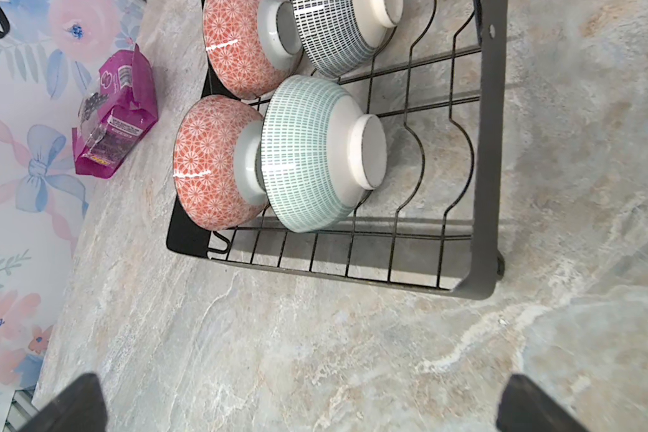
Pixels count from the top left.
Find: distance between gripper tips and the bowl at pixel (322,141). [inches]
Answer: Approximately 7.7 inches.
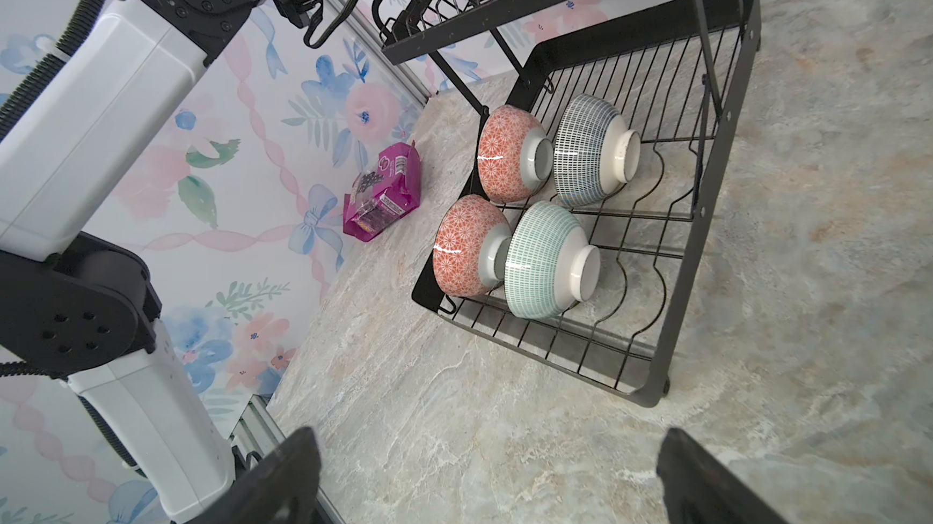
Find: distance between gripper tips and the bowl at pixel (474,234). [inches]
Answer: Approximately 11.3 inches.
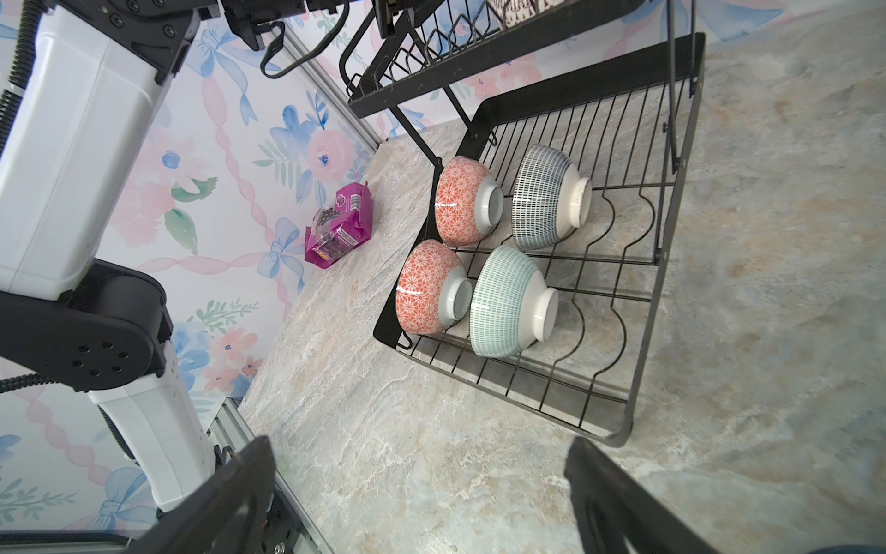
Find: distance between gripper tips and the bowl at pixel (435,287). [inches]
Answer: Approximately 10.3 inches.
